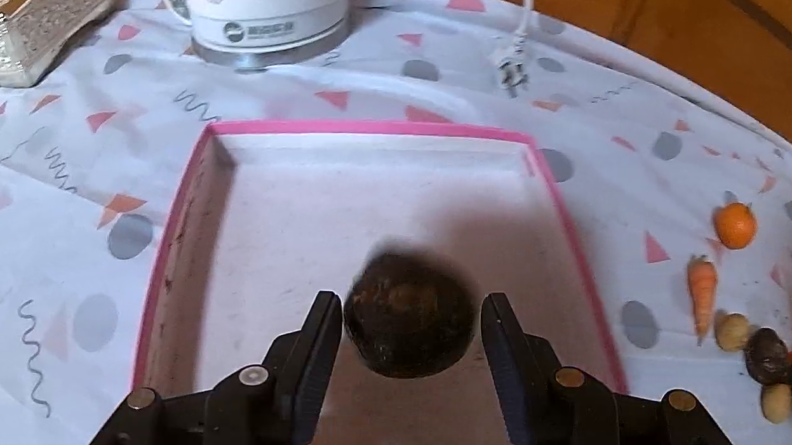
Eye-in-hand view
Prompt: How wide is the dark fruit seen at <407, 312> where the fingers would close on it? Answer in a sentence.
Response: The width of the dark fruit seen at <407, 312> is 40 millimeters.

